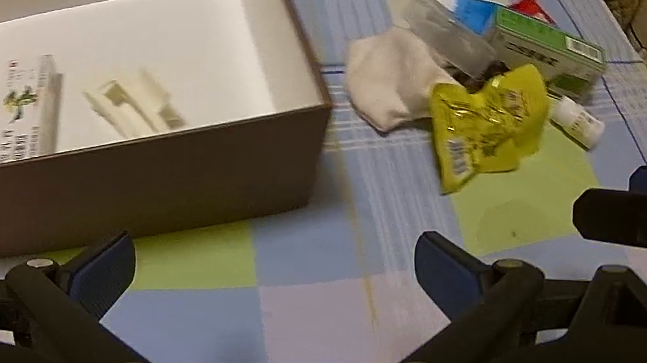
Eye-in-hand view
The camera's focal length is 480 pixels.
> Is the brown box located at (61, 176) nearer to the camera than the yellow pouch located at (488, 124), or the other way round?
The brown box.
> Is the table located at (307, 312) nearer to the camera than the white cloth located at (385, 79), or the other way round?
The table.
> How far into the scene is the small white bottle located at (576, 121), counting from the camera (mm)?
361mm.
